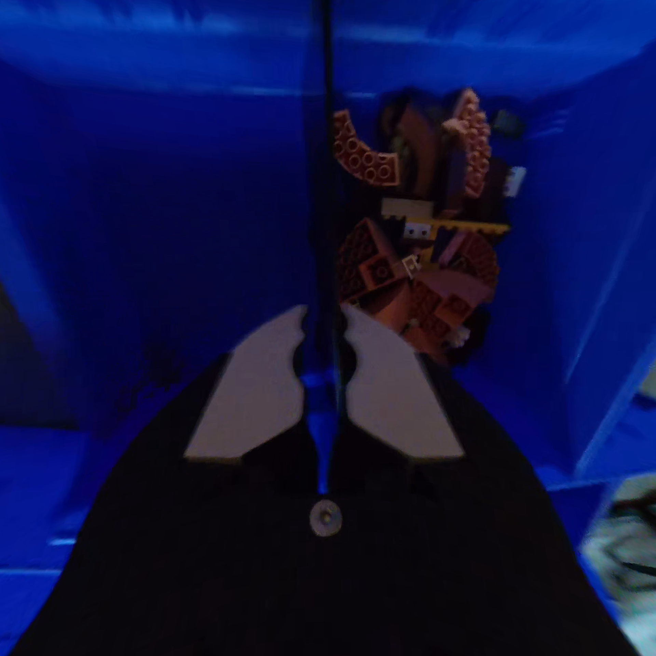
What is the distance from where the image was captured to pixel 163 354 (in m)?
0.202

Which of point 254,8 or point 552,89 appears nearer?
point 254,8

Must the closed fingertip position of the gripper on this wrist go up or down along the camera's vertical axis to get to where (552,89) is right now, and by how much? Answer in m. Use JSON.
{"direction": "up", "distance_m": 0.119}

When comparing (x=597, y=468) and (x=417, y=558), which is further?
(x=597, y=468)

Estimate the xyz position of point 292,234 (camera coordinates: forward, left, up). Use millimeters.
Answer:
(180, 23, 61)

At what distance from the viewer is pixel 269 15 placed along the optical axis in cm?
9.6

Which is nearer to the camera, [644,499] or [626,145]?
[626,145]

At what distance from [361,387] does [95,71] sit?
0.189 metres

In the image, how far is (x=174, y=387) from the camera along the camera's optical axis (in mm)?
213

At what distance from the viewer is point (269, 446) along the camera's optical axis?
0.216 ft

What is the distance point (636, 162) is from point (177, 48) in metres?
0.205

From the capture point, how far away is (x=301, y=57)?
4.70 inches

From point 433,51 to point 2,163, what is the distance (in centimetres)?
18.3

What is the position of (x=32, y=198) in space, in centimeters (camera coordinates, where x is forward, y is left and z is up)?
(12.2, 13.0, 5.7)

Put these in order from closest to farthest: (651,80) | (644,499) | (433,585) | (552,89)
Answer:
(433,585) → (651,80) → (552,89) → (644,499)

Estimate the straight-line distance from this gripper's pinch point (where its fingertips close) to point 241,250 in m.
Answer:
0.078

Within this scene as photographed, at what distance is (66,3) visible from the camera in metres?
0.090

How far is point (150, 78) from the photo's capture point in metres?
0.135

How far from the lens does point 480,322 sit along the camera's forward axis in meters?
0.210

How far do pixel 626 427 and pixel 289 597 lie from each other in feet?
0.908

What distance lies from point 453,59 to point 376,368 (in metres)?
0.143

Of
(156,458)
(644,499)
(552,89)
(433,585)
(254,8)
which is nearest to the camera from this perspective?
(433,585)

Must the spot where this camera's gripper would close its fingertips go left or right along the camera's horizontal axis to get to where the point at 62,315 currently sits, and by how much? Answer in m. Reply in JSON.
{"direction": "left", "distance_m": 0.130}

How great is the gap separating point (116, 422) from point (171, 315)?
2.96 inches

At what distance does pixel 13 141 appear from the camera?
0.373 ft

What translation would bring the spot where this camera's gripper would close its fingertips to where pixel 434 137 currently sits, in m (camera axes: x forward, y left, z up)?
(0.006, -0.059, 0.093)

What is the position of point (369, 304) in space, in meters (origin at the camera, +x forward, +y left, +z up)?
(0.185, -0.028, 0.016)
